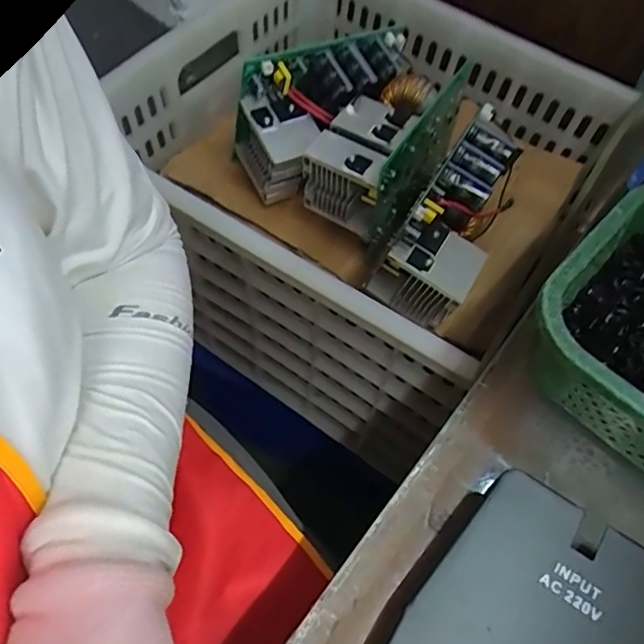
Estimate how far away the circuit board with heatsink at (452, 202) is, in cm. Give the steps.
Endpoints: (509, 136), (401, 314)
Physical span ≈ 17.9 cm
Span in the image = √((509 - 401)² + (314 - 136)²) = 208 px
Focal length ≈ 550 px
Distance = focal length · physical span / span in the image = 550 · 17.9 / 208 = 47.3 cm
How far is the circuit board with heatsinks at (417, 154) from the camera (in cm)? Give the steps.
Endpoints: (470, 60), (359, 236)
Physical span ≈ 18.9 cm
Span in the image = √((470 - 359)² + (236 - 60)²) = 208 px
Distance = focal length · physical span / span in the image = 550 · 18.9 / 208 = 50.0 cm
